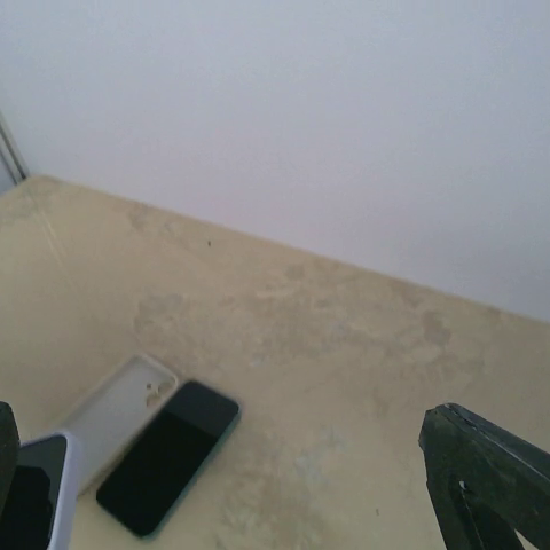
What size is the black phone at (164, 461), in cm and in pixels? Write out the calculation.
Actual span ≈ 14.4 cm
Edge pixels: (119, 520), (218, 393)
Apparent span = √((218 − 119)² + (520 − 393)²) = 161 px
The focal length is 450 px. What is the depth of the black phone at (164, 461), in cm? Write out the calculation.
Depth = focal length × actual span / apparent span = 450 × 14.4 / 161 = 40.2 cm
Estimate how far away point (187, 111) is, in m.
0.569
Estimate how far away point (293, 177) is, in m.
0.539
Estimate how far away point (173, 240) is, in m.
0.668
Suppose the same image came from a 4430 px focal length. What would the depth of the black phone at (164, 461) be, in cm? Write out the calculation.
Depth = focal length × actual span / apparent span = 4430 × 14.4 / 161 = 396.2 cm
